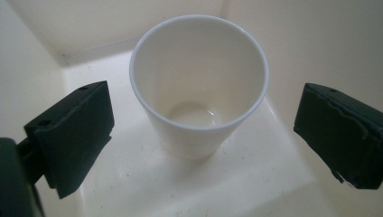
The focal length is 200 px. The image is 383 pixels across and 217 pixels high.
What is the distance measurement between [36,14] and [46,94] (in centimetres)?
7.9

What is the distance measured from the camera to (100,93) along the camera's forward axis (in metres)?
0.080

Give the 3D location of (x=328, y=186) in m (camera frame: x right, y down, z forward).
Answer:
(0.120, 0.068, 0.170)

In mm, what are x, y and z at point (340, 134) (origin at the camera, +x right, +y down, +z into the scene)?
(51, 9, 67)

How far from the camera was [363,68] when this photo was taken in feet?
0.380

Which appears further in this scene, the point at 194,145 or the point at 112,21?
the point at 112,21

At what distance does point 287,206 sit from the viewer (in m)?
0.169

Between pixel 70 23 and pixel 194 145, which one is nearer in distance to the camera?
pixel 194 145

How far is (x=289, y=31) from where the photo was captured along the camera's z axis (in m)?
0.161

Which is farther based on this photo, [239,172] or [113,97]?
[113,97]

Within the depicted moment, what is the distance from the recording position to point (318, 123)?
0.076 m

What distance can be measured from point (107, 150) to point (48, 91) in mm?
76

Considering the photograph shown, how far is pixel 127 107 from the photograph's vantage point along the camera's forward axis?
20.2cm

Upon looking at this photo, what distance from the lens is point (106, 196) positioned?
6.51 inches

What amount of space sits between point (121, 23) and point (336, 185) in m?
0.263

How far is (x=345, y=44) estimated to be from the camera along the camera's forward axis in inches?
4.77

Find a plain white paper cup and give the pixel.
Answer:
(199, 85)

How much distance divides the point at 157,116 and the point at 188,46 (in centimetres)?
6.8
